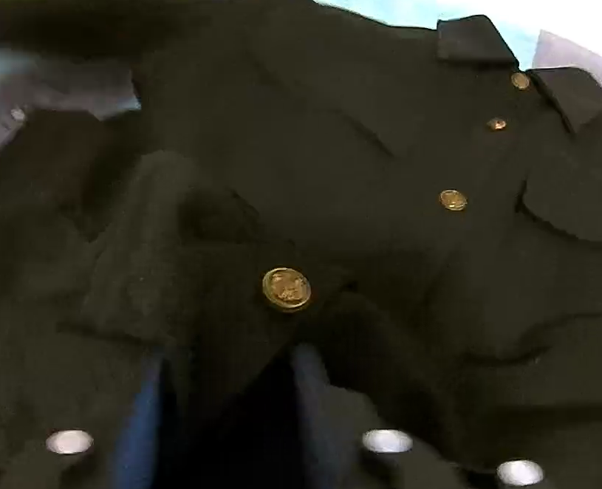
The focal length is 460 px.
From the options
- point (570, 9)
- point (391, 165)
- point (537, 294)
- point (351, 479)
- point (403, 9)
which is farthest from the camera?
point (403, 9)

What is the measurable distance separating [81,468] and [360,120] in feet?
0.749

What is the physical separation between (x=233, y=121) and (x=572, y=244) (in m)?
0.199

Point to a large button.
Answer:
(287, 289)

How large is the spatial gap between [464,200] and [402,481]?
17.8cm

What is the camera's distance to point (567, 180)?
238 mm

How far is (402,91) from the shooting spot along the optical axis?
275 millimetres

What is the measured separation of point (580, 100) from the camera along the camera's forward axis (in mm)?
280

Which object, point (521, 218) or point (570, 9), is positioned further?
point (570, 9)

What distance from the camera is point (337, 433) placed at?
0.083 m

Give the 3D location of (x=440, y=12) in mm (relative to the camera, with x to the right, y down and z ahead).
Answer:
(149, -229, 400)

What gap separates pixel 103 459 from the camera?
0.068 m

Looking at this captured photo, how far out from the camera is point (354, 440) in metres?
0.081

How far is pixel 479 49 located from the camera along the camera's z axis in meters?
0.303

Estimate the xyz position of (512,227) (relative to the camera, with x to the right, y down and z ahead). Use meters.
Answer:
(0.109, -0.008, 0.215)

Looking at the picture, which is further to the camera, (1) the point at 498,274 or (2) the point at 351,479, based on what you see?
(1) the point at 498,274

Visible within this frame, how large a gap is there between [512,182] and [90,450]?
9.44 inches

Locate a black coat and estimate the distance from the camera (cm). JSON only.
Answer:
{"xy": [372, 181], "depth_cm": 22.6}

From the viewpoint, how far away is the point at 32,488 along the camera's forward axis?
2.23 inches
